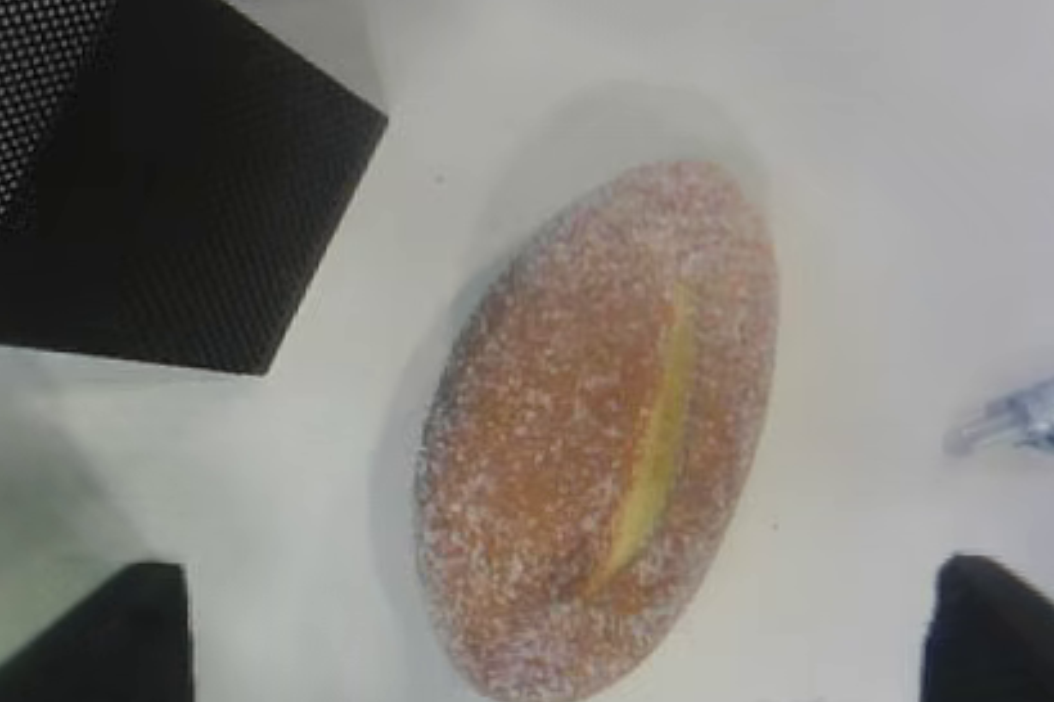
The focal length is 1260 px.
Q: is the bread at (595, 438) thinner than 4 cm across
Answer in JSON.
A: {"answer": false}
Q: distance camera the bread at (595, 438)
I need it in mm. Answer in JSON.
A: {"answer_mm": 224}
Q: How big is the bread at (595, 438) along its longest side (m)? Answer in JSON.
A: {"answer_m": 0.112}
